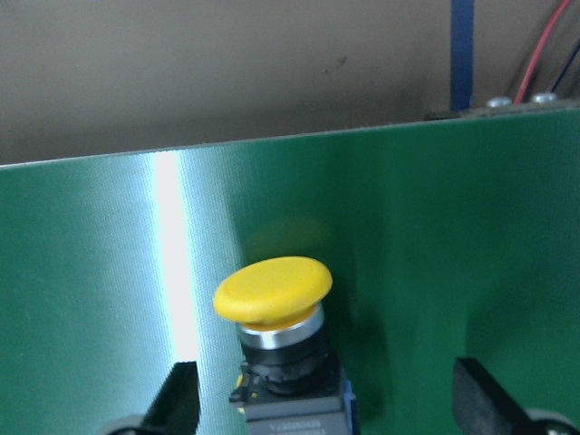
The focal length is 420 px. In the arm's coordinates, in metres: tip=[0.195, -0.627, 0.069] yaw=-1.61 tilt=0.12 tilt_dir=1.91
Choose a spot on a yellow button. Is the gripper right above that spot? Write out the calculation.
Yellow button: pixel (273, 292)
Spot straight below the gripper: (322, 369)
Gap right in the picture ≈ -0.015 m
Gap up in the picture ≈ 0.038 m
Picture right, in the arm's axes = (cos(yaw), sin(yaw)) = (cos(-1.61), sin(-1.61)) = (-0.039, -0.999)
Picture up, in the arm's axes = (-sin(yaw), cos(yaw)) = (0.999, -0.039)
Move = gap right · picture right + gap up · picture up = -0.015 · (-0.039, -0.999) + 0.038 · (0.999, -0.039) = (0.039, 0.014) m
Target = tip + move = (0.195, -0.627) + (0.039, 0.014) = (0.234, -0.613) m
Length of the move = √(0.039² + 0.014²) = 0.041 m
Lined up (within 0.02 m)? 0.041 ≥ 0.02, so no
